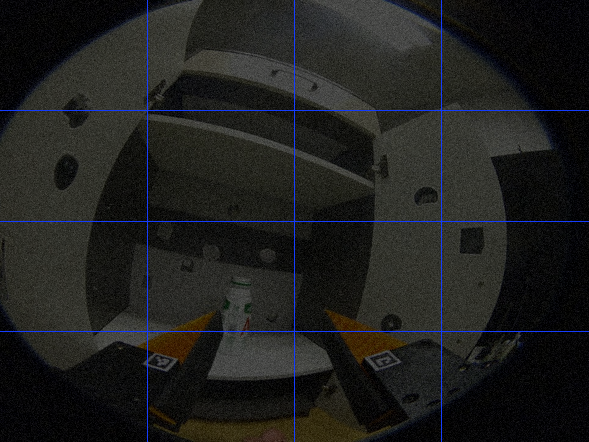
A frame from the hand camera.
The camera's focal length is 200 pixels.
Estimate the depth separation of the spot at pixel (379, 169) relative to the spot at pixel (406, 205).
2.6 inches
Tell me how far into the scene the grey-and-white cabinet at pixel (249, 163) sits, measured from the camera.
13.8 inches
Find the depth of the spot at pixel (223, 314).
11.7 inches
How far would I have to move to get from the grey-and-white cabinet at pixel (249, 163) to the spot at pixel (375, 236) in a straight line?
11.2 inches
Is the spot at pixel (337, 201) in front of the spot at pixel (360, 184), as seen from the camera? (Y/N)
N
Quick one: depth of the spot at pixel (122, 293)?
11.2 inches
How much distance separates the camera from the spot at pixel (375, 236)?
13.7 inches
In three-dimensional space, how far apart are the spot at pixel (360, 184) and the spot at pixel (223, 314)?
14.7 inches
